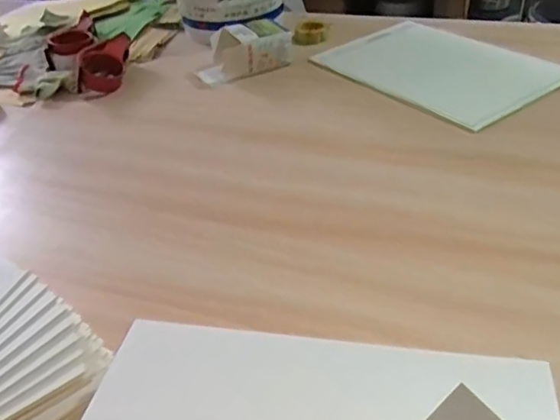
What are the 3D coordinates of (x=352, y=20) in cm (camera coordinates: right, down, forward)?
(14.8, -38.7, 113.2)

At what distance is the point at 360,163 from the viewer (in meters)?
0.821

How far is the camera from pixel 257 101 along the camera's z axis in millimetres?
932

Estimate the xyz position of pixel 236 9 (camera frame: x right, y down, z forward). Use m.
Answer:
(-0.085, -0.393, 1.089)

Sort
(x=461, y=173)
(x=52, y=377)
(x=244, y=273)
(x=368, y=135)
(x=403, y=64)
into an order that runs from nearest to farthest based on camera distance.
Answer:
(x=52, y=377) < (x=244, y=273) < (x=461, y=173) < (x=368, y=135) < (x=403, y=64)

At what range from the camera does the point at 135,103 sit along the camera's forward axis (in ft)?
3.158

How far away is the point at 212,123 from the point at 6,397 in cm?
57.0

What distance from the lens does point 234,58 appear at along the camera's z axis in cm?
97.3

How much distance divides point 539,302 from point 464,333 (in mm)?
83

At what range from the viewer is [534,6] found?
1663 millimetres

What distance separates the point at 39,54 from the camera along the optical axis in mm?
1029

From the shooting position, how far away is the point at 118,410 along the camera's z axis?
1.201ft

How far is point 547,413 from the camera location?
0.328 metres

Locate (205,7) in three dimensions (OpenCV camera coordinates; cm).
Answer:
(-14.8, -40.1, 109.8)

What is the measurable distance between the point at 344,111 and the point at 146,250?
1.315 feet

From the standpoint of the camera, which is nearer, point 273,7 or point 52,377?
point 52,377

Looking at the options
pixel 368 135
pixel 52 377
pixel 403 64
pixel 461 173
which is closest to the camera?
pixel 52 377

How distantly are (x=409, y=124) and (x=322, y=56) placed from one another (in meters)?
0.270

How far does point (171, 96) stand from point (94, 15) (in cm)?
39.1

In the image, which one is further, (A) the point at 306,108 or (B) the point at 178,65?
(B) the point at 178,65

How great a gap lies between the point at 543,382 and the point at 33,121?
2.810 ft

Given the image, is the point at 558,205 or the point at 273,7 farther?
the point at 273,7

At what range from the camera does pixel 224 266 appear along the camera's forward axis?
639 mm
